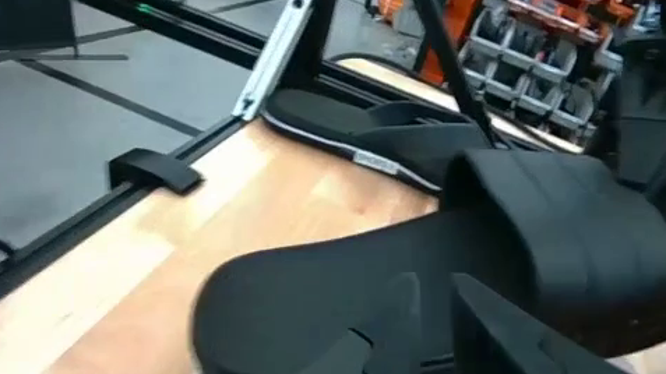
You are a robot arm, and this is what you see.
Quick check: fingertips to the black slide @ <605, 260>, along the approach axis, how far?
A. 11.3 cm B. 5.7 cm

B. 5.7 cm

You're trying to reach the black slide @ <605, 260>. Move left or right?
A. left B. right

B. right

